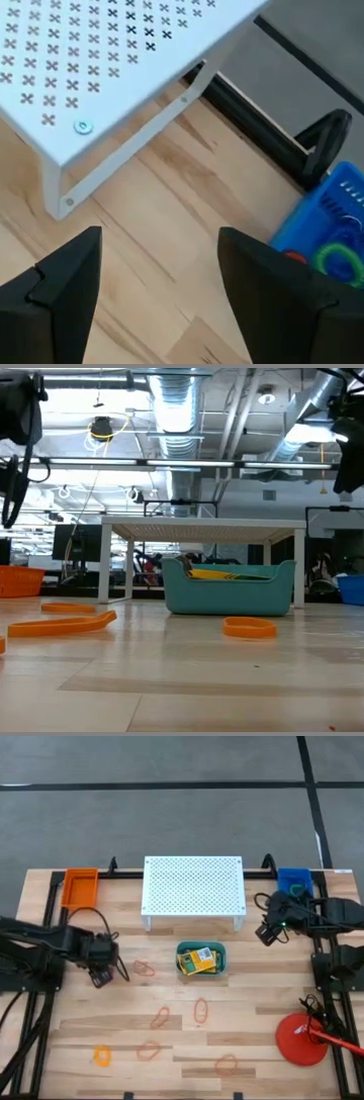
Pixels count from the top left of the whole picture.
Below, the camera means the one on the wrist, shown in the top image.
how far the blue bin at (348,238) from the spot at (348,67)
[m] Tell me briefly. Straight line: 1.877m.
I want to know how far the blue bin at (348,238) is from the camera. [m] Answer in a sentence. The depth is 0.361m.
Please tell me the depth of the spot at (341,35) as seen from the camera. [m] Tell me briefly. 2.053m, roughly.
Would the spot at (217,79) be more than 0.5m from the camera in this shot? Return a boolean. False
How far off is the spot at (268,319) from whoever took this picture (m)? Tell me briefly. 0.079m.
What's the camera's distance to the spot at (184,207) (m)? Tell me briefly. About 0.323m from the camera.
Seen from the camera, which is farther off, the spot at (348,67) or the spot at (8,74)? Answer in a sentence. The spot at (348,67) is the more distant one.
